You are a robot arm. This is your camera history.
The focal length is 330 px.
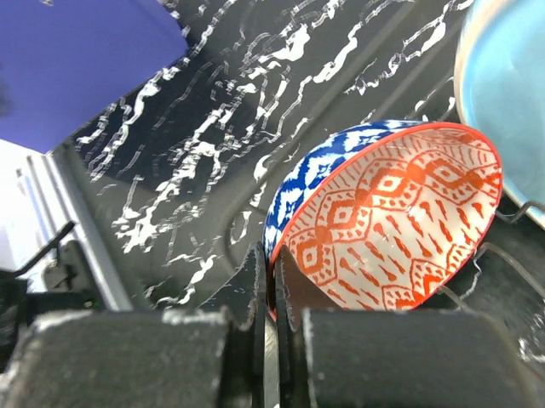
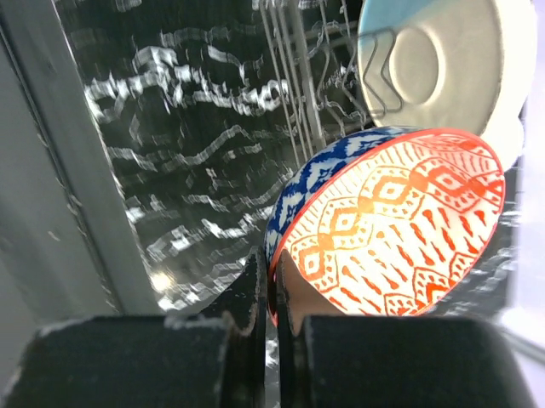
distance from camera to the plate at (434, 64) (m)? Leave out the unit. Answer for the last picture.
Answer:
0.284
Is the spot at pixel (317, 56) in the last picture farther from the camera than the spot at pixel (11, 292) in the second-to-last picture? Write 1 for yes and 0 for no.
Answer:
1
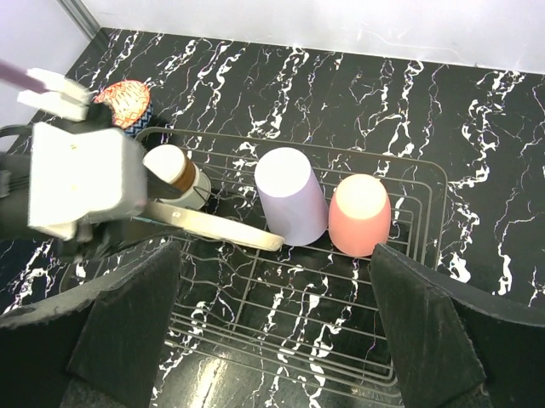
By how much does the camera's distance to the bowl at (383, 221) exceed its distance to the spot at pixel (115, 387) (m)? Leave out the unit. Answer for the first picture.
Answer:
0.153
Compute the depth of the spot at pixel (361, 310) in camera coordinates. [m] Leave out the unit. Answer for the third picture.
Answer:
0.423
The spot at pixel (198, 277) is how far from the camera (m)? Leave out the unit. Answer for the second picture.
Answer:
0.371
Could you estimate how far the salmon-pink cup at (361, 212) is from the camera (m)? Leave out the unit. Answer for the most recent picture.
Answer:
0.339
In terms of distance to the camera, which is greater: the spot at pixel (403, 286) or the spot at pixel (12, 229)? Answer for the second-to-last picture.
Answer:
spot at pixel (12, 229)
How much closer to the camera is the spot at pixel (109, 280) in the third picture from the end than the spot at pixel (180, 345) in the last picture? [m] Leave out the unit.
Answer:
0.068
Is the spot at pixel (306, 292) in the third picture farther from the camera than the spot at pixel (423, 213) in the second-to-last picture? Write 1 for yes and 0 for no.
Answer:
1
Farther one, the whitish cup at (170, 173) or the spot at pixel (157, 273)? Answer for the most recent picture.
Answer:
whitish cup at (170, 173)
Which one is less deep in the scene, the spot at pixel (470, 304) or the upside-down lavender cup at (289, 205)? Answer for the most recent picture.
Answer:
spot at pixel (470, 304)
